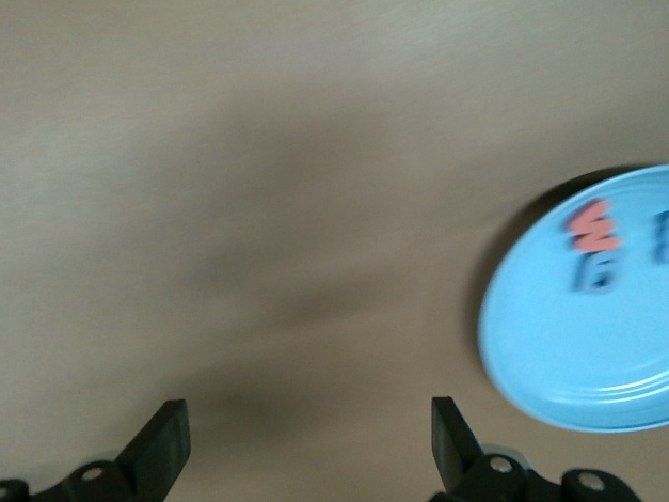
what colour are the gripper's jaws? black
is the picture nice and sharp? no, it's fairly soft and blurry overall.
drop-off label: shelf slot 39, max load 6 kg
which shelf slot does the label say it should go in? the label says shelf slot 39.
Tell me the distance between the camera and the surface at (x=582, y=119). Around 23.9 cm
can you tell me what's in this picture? a blue plate with a few foam-looking letters on it sits at the right on a plain beige-grey surface, with two dark gripper jaws at the bottom.
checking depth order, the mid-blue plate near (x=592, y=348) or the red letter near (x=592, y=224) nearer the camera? The red letter
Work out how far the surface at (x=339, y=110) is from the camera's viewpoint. Around 24.6 cm
